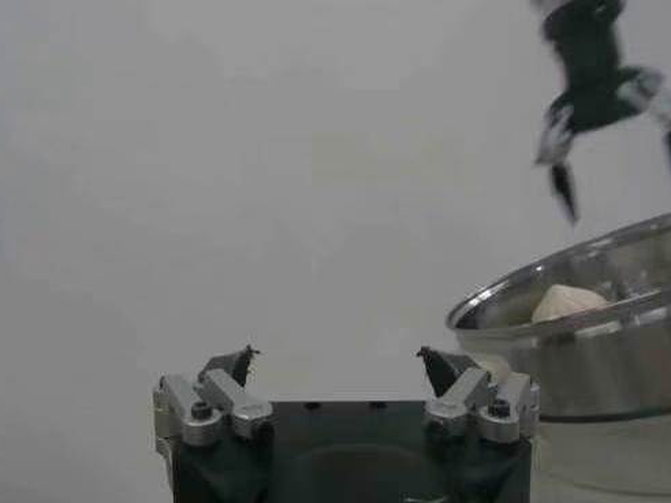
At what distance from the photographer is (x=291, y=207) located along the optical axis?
0.66 metres

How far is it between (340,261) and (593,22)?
0.41 m

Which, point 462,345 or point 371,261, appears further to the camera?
point 371,261

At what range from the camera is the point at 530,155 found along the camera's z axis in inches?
27.52

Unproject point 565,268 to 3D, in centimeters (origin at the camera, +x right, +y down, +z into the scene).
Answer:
(25.8, 1.9, 51.7)

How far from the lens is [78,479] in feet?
2.01

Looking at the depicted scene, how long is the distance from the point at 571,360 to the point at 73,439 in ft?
2.11

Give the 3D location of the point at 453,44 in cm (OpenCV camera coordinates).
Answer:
(17.5, -31.0, 68.1)

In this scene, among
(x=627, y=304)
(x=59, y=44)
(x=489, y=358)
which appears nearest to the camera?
(x=627, y=304)

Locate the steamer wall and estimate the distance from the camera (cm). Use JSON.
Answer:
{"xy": [640, 356], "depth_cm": 28.3}

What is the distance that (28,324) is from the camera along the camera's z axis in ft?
1.99

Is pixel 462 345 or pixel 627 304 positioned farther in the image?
pixel 462 345

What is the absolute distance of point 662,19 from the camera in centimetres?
73.2

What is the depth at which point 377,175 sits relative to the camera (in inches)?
26.39

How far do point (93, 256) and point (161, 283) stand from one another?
0.10 m

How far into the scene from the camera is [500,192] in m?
0.69

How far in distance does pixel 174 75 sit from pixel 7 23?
9.20 inches

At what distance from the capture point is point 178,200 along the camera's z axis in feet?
2.08
